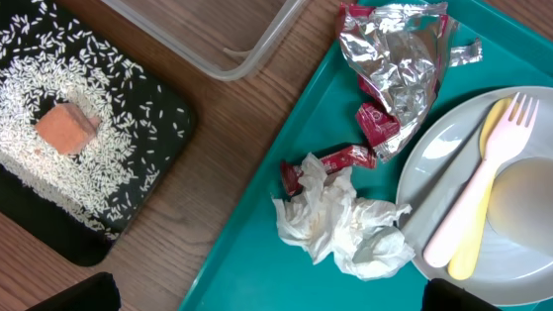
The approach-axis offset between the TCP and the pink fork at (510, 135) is 169 mm.
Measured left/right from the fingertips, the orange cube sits 181 mm left.
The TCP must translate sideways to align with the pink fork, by 189 mm right.
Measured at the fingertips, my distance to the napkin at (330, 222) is 162 mm.
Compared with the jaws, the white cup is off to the right.
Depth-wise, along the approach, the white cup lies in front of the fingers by 126 mm.
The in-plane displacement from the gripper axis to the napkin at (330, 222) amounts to 47 mm right and 69 mm down.
